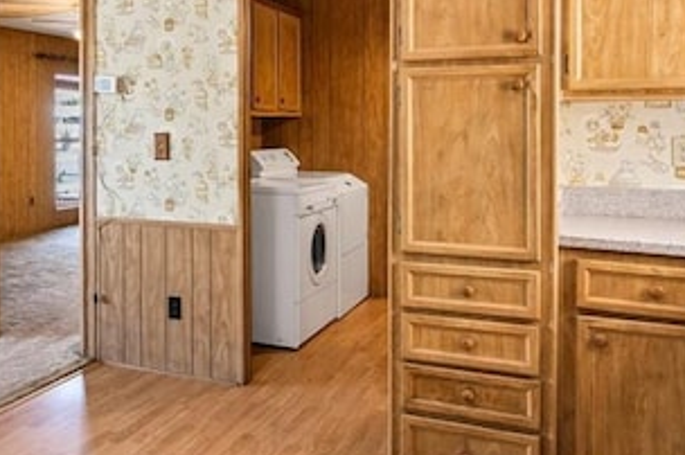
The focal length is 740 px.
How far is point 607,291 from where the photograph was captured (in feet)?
8.19

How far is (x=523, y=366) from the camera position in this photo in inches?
101

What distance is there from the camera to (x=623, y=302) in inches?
97.7

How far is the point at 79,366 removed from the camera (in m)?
3.91

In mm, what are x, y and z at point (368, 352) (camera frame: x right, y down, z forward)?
(130, 707, 4360)

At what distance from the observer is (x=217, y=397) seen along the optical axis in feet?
11.8

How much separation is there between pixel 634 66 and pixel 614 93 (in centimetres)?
11

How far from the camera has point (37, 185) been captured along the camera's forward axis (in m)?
8.65

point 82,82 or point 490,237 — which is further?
point 82,82

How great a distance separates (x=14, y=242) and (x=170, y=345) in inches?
199

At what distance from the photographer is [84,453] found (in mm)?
2907

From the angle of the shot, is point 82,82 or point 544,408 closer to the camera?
point 544,408

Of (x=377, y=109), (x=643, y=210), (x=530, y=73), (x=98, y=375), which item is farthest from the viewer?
(x=377, y=109)

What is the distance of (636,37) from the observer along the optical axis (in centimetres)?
263

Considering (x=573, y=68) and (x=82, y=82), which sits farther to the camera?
(x=82, y=82)

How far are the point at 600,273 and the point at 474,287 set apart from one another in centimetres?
39

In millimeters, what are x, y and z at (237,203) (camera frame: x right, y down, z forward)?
(-540, -123, 3732)

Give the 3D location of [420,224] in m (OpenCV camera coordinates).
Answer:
(0.26, -0.02, 2.60)

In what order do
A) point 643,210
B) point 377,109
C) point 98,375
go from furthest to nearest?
1. point 377,109
2. point 98,375
3. point 643,210

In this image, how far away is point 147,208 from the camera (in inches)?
152

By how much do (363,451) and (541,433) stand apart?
0.79 metres

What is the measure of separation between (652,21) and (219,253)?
2194 millimetres

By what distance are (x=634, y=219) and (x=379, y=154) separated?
2706 mm
